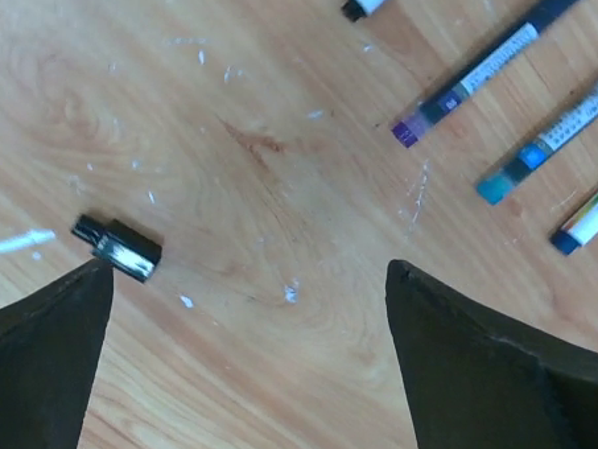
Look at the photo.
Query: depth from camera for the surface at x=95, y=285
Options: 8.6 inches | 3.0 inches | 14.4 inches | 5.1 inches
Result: 5.1 inches
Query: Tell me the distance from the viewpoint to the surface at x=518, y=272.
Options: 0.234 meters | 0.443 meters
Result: 0.234 meters
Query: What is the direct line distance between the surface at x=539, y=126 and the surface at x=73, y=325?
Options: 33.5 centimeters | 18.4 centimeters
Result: 18.4 centimeters
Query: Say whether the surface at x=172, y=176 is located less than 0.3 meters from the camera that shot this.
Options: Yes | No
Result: Yes
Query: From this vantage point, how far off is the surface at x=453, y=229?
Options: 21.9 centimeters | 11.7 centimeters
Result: 21.9 centimeters
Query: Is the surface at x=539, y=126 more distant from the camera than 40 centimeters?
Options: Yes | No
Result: No
